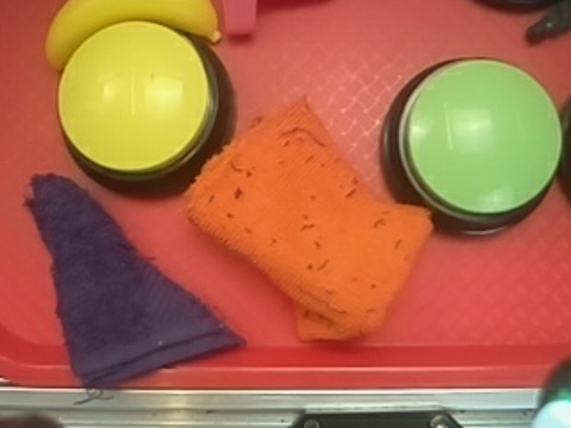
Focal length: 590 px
From this vantage point, how far off is the small fuzzy dark blue-purple rag in cm? Number only.
Answer:
27.5
Looking at the yellow button, how wide is it in cm? Number only.
Answer:
7.4
how far is the small fuzzy dark blue-purple rag at (117, 285) from the orange cloth at (308, 217) in real life
(in cm) Number only.
Answer:
9.6
